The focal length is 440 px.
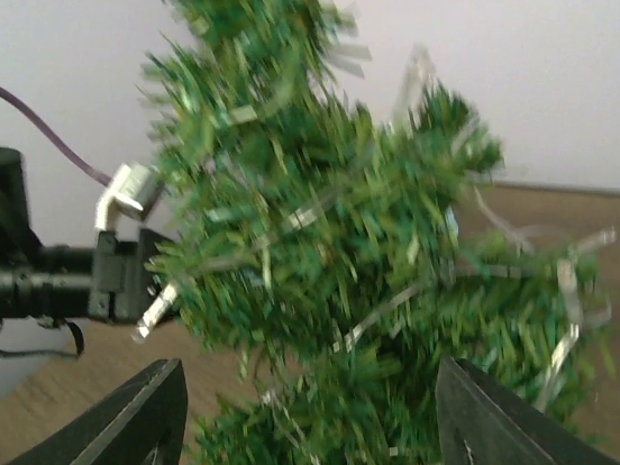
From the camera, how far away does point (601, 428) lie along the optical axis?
0.371 m

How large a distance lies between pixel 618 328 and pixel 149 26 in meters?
0.840

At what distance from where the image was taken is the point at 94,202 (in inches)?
29.97

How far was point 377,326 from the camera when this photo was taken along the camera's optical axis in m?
0.189

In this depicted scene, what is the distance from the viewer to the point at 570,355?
0.457 feet

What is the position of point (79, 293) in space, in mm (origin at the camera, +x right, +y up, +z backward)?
(-166, -44, -311)

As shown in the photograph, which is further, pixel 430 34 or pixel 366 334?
pixel 430 34

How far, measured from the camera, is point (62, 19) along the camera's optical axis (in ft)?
2.216

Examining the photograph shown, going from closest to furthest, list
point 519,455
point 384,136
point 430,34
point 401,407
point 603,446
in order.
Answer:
1. point 519,455
2. point 384,136
3. point 401,407
4. point 603,446
5. point 430,34

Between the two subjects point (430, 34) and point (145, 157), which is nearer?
point (430, 34)

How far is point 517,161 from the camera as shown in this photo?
2.249 ft

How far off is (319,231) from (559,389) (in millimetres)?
92

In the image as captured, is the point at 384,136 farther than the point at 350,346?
No

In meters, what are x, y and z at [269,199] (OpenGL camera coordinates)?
(-0.013, 0.010, -0.135)

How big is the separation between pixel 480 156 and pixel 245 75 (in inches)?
3.81

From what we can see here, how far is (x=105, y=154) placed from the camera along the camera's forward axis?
2.497 feet

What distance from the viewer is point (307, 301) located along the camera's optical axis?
15.8 centimetres

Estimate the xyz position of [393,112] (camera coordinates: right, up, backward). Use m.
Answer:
(0.146, 0.208, -0.762)

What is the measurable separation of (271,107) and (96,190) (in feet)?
2.379

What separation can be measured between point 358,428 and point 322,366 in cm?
2.3

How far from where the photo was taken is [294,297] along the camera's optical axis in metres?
0.152

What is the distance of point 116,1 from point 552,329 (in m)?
0.837

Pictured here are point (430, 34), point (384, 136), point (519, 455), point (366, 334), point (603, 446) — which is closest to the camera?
point (519, 455)
